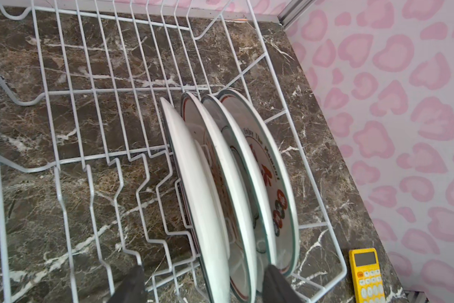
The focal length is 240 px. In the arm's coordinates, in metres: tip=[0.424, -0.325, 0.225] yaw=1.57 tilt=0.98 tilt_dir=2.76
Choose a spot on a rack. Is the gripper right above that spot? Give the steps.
Rack: at (175, 286)
Where the gripper would land: (108, 263)
Gap right in the picture ~ 0.083 m
Gap up in the picture ~ -0.026 m
Picture right, in the arm's axes = (cos(yaw), sin(yaw)) = (cos(1.57), sin(1.57)) = (0.001, 1.000)
Picture up, in the arm's axes = (-sin(yaw), cos(yaw)) = (-1.000, 0.001)
Move = gap right * picture right + gap up * picture up = 0.083 * (0.001, 1.000) + (-0.026) * (-1.000, 0.001) = (0.026, 0.083) m
Target = tip + move = (0.424, -0.325) + (0.026, 0.083) = (0.450, -0.242) m
Distance to move = sqrt(0.026**2 + 0.083**2) = 0.087 m
Lined up (within 0.02 m)? 0.087 >= 0.02, so no
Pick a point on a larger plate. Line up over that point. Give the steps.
Larger plate: at (254, 128)
Where the gripper would land: (108, 263)
Gap right in the picture ~ 0.075 m
Gap up in the picture ~ 0.099 m
Picture right, in the arm's axes = (cos(yaw), sin(yaw)) = (cos(1.57), sin(1.57)) = (0.001, 1.000)
Picture up, in the arm's axes = (-sin(yaw), cos(yaw)) = (-1.000, 0.001)
Move = gap right * picture right + gap up * picture up = 0.075 * (0.001, 1.000) + 0.099 * (-1.000, 0.001) = (-0.099, 0.075) m
Target = tip + move = (0.424, -0.325) + (-0.099, 0.075) = (0.325, -0.250) m
Distance to move = sqrt((-0.099)**2 + 0.075**2) = 0.124 m
Already lined up (within 0.02 m)? 0.124 >= 0.02, so no
